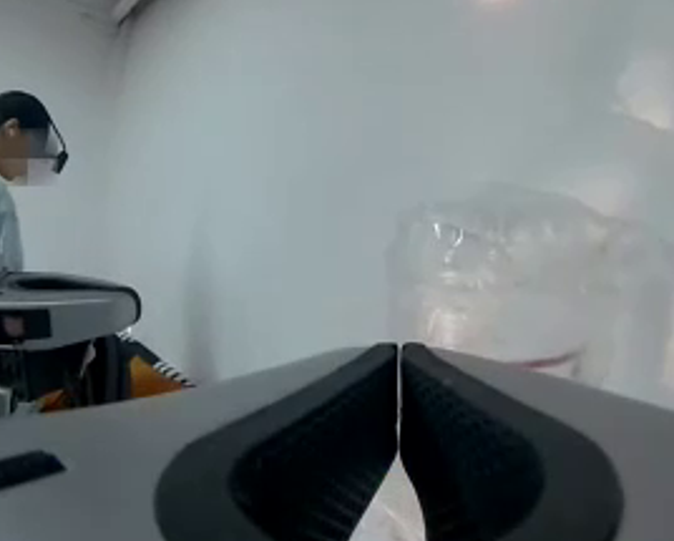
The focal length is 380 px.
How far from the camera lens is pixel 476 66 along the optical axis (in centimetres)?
63.4

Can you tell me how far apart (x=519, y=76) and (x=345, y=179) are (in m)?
0.47

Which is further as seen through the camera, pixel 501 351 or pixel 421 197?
pixel 421 197

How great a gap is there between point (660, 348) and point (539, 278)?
0.34m

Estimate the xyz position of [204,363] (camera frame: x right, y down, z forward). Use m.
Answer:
(-0.484, 0.350, 1.433)

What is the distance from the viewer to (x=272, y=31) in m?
1.11

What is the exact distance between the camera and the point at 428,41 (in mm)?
704

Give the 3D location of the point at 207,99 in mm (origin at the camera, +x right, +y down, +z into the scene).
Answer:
(-545, -662, 1418)

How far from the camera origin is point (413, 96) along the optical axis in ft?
2.45

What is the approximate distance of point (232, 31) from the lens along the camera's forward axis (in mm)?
1299

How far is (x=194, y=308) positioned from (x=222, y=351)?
238 millimetres

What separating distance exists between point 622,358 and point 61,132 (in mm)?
3153

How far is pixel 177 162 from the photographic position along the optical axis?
1589mm

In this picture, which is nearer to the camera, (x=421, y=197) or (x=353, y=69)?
(x=421, y=197)

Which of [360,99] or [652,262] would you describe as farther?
[360,99]

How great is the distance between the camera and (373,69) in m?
0.82

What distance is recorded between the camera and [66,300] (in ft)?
0.74

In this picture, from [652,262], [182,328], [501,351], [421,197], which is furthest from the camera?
[182,328]

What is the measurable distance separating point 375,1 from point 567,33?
51.8 centimetres

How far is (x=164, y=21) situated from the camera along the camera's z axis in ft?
6.07

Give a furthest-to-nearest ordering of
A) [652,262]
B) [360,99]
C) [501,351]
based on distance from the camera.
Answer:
[360,99] → [652,262] → [501,351]

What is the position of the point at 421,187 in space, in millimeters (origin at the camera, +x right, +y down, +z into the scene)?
(171, -167, 750)

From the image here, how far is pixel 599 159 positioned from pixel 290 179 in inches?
30.95
